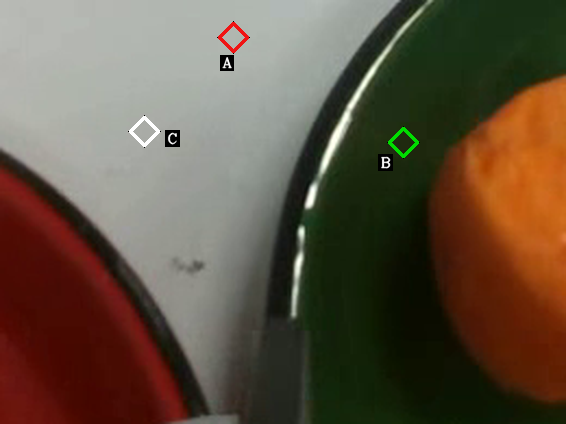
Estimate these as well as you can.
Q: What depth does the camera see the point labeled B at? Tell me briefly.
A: Roughly 11.2 inches from the viewpoint.
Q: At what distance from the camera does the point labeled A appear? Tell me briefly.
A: Roughly 12.5 inches.
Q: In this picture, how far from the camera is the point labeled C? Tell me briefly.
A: About 12.3 inches.
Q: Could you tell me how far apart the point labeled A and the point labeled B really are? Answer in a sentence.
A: I'd say 2.3 inches.
